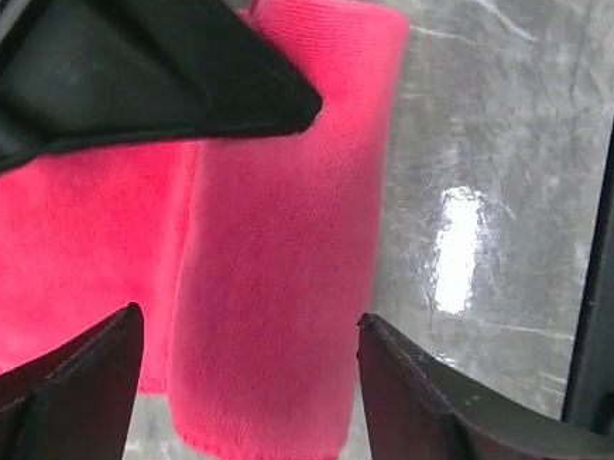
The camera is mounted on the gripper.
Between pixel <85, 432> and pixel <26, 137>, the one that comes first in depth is pixel <85, 432>.
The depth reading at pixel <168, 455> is two hundred twenty-eight millimetres.
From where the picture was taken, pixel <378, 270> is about two hundred twelve millimetres away.
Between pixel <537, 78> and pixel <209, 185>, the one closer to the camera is pixel <209, 185>.
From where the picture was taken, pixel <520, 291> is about two hundred ten millimetres away.
